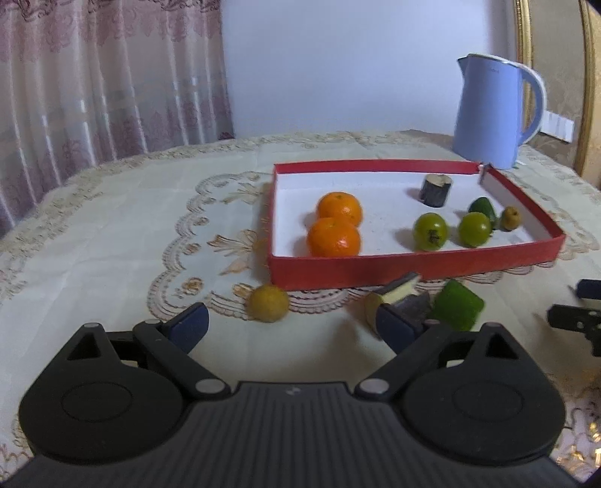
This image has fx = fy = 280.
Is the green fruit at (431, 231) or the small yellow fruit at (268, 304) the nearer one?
small yellow fruit
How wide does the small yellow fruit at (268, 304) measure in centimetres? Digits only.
2.8
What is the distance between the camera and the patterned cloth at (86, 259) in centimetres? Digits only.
24.5
